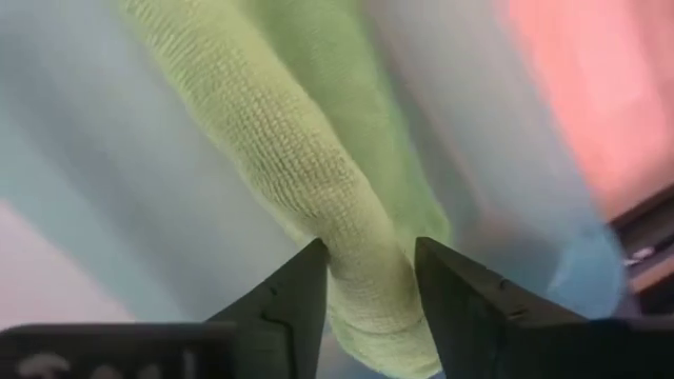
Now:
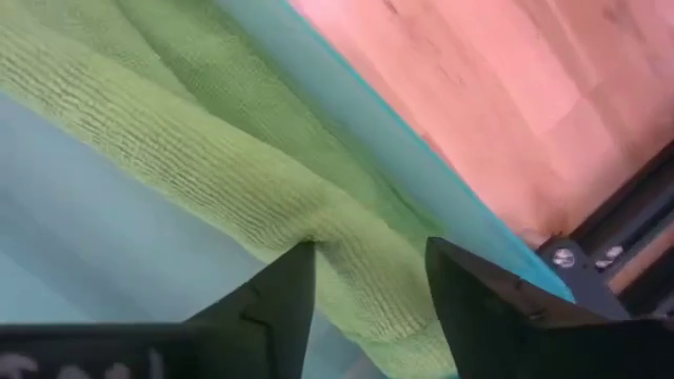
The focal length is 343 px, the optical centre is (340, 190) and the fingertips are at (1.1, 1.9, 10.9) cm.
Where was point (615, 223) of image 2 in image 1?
[651, 224]
